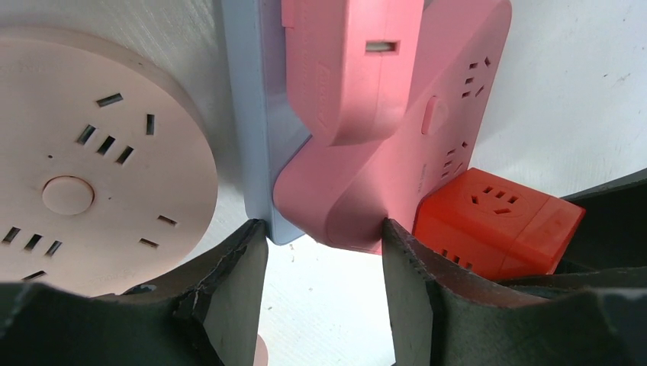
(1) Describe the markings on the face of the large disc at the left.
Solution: It has several short, dark rectangular slots scattered in groups around a small raised circle.
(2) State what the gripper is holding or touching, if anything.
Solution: A pink plastic piece
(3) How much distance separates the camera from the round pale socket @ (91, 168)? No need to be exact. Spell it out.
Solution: eleven centimetres
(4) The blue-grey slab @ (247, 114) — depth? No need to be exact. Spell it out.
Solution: twelve centimetres
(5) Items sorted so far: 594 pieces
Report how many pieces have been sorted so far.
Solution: 594 pieces
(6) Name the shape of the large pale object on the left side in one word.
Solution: Round
